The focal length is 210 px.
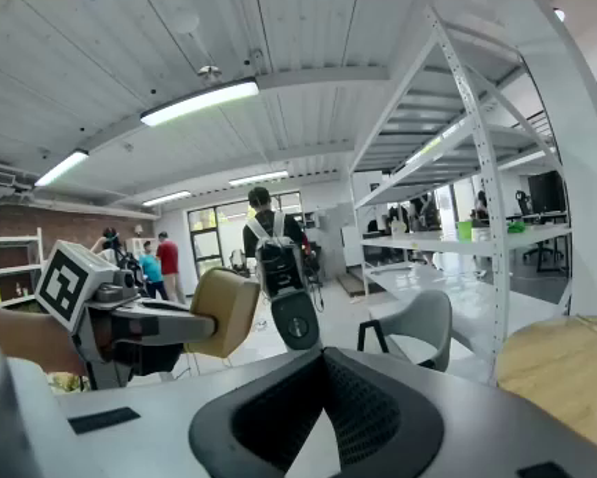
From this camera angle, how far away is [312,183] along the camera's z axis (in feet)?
15.285

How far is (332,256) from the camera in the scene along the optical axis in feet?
15.491

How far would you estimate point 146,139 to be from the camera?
2597mm

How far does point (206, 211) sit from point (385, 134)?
4322 mm

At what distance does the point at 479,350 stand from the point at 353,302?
2682 mm

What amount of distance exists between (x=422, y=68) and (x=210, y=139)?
10.218 feet

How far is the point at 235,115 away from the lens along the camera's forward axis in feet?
8.270

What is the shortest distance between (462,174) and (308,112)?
2.221 metres

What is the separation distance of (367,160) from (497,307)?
1795 millimetres

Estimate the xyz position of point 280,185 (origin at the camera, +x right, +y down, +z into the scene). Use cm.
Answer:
(-41.8, -121.0, 467.1)

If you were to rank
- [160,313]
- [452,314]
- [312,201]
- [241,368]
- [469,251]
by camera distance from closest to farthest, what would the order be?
[241,368] < [160,313] < [469,251] < [452,314] < [312,201]

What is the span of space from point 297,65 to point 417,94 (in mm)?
1459

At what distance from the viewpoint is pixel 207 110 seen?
2327 mm

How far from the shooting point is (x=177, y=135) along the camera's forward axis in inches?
106.92

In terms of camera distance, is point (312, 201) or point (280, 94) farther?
point (312, 201)

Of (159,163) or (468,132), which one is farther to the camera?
(159,163)

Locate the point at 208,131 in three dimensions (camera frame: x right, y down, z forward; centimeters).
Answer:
(-132.7, -153.9, 278.9)

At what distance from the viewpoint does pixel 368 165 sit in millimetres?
2147

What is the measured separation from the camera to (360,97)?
2353 millimetres

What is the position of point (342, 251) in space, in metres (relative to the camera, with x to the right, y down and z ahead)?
(1.005, 0.287, 4.696)

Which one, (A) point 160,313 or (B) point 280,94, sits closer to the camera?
(A) point 160,313

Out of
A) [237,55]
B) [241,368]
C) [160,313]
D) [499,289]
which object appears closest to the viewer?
[241,368]

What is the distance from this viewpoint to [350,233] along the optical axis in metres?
4.670
